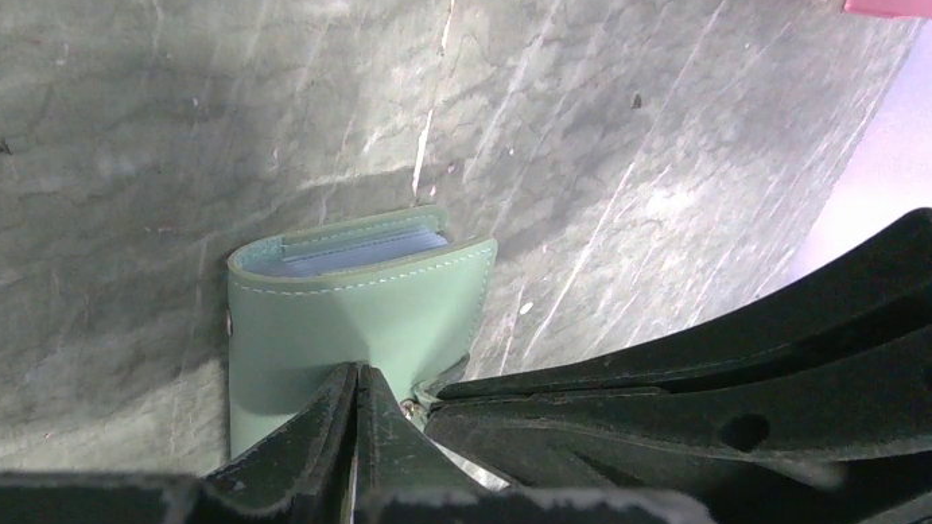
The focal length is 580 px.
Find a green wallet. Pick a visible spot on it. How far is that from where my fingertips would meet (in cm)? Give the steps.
Where the fingertips would meet: at (357, 376), depth: about 14.9 cm
Green wallet: at (360, 291), depth: about 13.6 cm
Forward = object depth - fingertip depth = 13.6 - 14.9 = -1.3 cm
Right of the fingertips: about 0.1 cm
Down from the fingertips: about -2.1 cm
Total distance = sqrt(forward^2 + right^2 + down^2) = sqrt((-1.3)^2 + 0.1^2 + (-2.1)^2) = 2.5 cm
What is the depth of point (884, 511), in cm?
10.3
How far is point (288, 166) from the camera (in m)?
0.14
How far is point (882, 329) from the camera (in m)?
0.11
